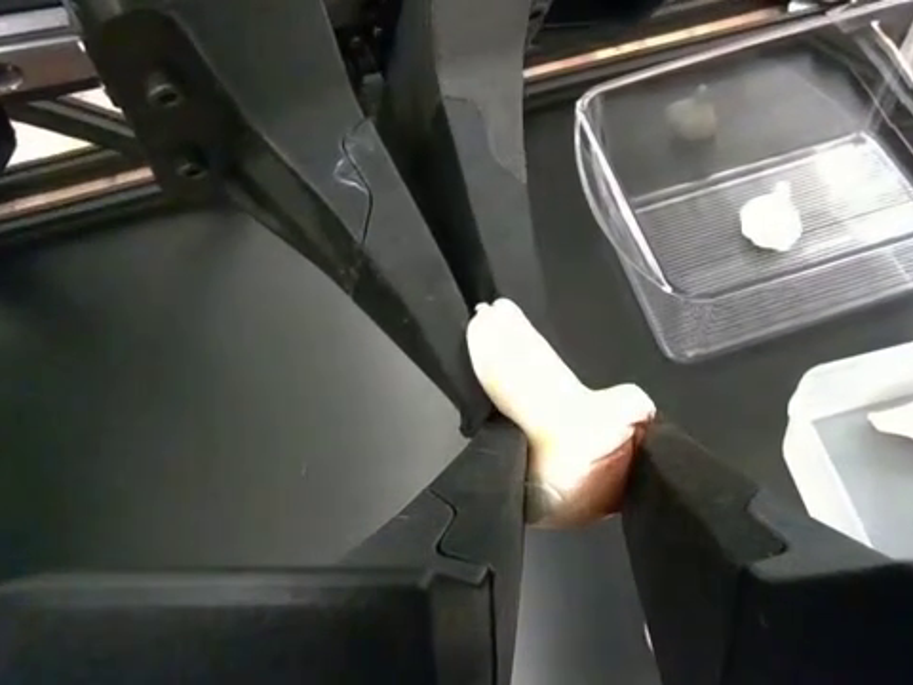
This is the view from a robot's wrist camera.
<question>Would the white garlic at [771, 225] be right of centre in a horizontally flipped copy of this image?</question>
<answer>no</answer>
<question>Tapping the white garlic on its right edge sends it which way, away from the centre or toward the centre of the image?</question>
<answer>toward the centre</answer>
